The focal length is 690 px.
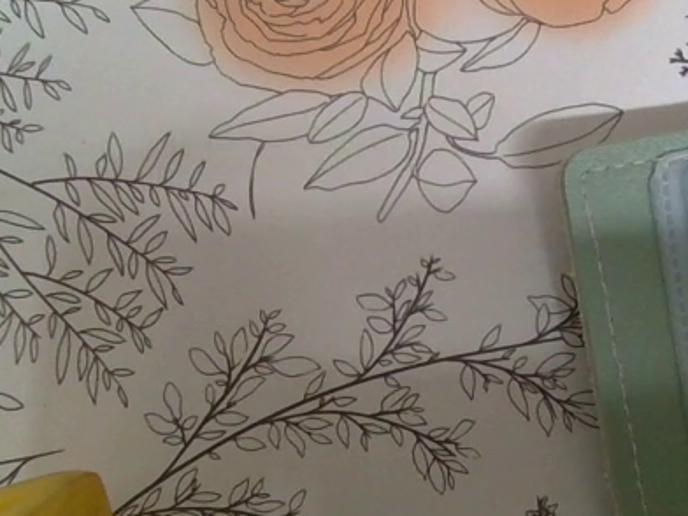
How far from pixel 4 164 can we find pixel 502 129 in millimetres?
80

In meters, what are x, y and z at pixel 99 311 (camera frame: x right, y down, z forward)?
(-0.038, 0.008, 0.114)

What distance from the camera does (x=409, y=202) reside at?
0.106 metres

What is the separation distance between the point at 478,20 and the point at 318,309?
0.052 m

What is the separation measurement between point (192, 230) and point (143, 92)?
0.079 feet

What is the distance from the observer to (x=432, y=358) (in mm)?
105

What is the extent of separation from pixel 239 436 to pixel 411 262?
1.49 inches

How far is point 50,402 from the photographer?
0.375 feet

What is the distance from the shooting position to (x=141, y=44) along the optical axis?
0.115 meters

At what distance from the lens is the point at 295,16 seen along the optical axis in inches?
4.36

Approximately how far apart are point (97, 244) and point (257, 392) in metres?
0.035

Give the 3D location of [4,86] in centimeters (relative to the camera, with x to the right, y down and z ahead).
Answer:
(-5.5, -2.8, 11.8)

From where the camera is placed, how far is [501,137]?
0.105 meters

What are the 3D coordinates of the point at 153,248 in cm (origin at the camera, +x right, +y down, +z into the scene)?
(-3.0, -0.2, 11.3)

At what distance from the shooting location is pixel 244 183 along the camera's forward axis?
0.111 metres

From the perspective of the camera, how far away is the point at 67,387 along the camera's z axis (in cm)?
11.4

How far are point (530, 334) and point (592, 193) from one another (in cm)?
2.3

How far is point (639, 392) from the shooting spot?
93mm
